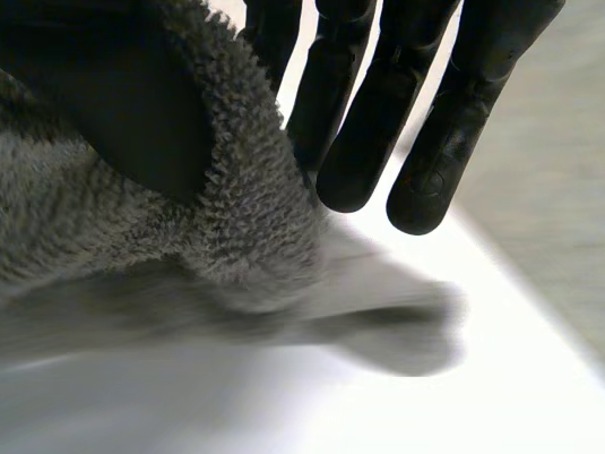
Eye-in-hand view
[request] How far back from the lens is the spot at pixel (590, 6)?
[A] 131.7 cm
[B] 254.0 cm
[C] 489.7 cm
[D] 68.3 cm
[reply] D
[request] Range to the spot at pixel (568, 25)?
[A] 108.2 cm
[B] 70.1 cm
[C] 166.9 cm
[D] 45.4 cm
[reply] B
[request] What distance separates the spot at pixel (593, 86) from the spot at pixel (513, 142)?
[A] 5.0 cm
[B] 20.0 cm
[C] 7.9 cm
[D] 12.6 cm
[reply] D
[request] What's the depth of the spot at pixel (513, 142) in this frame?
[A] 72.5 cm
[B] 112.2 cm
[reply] A
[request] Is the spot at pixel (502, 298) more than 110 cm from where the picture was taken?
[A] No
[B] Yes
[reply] A
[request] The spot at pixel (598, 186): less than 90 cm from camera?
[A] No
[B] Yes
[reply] B
